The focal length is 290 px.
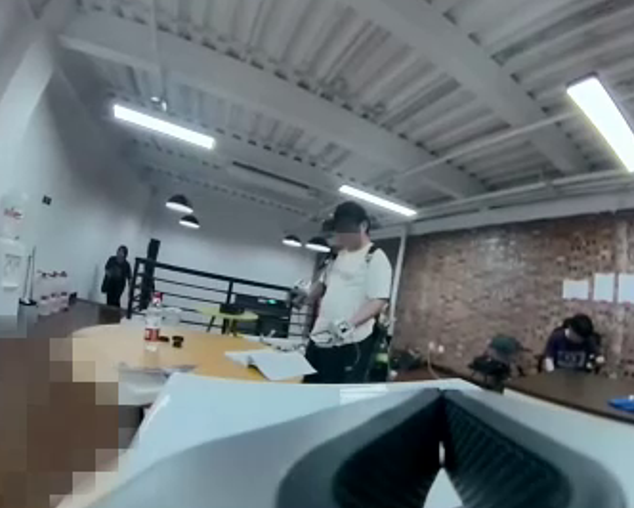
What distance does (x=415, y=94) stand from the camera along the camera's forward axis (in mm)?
2350

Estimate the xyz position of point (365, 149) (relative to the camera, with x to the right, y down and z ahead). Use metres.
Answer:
(0.474, -1.125, 3.016)

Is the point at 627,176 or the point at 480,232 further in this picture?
the point at 480,232

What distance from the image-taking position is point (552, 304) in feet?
8.062

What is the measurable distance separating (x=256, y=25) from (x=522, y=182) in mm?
3576

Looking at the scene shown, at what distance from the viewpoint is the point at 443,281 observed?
4.271 metres

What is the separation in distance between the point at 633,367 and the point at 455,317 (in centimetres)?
253.5

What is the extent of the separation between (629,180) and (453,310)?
2981mm

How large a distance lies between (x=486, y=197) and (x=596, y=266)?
5.270 ft

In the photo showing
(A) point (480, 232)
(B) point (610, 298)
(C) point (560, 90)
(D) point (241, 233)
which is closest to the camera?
(C) point (560, 90)

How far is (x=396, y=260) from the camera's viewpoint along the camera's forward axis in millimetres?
5528

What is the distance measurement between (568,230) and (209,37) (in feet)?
13.821

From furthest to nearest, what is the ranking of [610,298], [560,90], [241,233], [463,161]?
[241,233] → [463,161] → [610,298] → [560,90]

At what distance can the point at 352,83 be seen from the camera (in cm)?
249.0

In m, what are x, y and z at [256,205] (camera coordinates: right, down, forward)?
(-1.096, -0.861, 5.455)

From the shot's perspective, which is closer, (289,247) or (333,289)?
(333,289)

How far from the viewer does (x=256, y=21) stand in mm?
2059

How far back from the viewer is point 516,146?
8.164 feet

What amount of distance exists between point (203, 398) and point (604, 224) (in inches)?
139.44

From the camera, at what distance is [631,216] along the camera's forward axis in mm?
1721

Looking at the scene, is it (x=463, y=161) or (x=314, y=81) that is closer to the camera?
(x=314, y=81)

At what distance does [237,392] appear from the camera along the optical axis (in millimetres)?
326

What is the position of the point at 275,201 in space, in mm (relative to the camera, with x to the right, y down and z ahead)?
(-748, -926, 5385)
